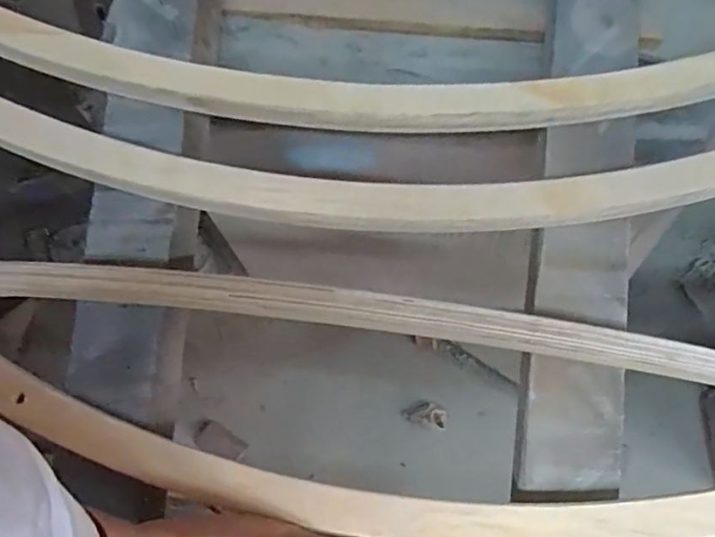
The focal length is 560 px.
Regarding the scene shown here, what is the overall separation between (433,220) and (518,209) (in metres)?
0.08

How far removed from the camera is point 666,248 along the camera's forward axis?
147.8 cm

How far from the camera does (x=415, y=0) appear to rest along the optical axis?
0.69 m

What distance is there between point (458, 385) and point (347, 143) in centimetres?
69.4

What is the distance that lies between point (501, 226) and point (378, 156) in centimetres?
30.2

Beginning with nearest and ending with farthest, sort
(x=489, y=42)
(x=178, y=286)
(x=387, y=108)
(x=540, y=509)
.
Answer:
(x=540, y=509), (x=178, y=286), (x=387, y=108), (x=489, y=42)

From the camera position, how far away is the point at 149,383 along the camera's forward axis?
1.820ft

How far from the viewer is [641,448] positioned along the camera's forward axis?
3.797 feet

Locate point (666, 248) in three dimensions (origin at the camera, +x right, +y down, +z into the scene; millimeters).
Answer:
(861, -55, 1482)

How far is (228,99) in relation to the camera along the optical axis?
0.59 meters

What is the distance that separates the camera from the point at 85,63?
2.043 feet

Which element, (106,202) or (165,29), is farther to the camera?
(165,29)

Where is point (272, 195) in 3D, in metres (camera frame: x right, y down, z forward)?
(-0.076, -0.065, 0.560)

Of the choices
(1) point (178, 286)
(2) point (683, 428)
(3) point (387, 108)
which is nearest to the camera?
(1) point (178, 286)

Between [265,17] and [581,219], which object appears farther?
[265,17]

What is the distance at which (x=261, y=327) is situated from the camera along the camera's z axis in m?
1.34

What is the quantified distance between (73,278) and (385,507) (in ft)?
1.13

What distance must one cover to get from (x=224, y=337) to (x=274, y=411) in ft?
0.68

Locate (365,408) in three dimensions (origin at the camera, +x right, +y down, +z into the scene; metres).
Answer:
(0.022, 0.333, 1.297)

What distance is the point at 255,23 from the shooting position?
70.8 centimetres

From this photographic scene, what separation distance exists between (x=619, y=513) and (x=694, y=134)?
0.48 m

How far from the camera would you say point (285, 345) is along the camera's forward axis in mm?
1341

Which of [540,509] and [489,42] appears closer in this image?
[540,509]
